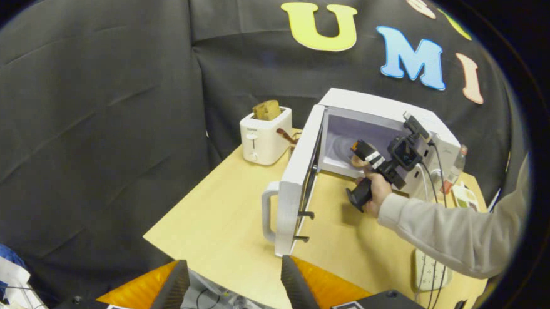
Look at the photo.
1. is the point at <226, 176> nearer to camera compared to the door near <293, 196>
no
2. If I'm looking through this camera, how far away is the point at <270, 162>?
74.8cm
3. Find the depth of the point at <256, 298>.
32.7cm
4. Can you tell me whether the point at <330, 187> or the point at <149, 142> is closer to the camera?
the point at <330, 187>
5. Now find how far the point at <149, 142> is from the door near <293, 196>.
75.9cm
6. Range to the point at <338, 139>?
76.7cm
